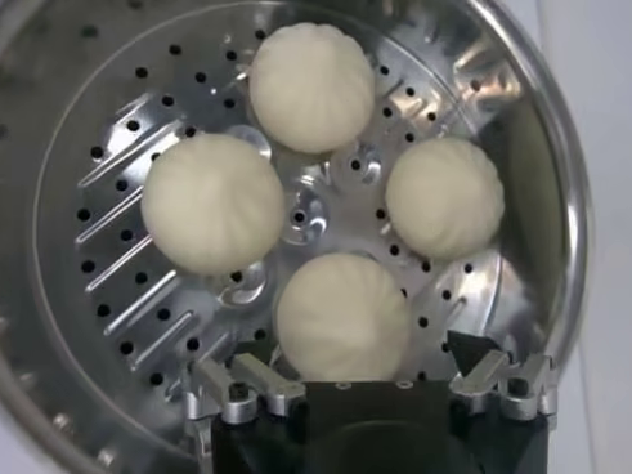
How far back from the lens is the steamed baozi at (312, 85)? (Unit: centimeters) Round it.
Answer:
23
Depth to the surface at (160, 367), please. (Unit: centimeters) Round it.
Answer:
23
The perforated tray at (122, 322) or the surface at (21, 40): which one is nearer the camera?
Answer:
surface at (21, 40)
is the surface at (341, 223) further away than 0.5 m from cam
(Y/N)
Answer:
N
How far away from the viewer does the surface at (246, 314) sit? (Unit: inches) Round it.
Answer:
10
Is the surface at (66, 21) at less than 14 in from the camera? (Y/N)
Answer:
Y
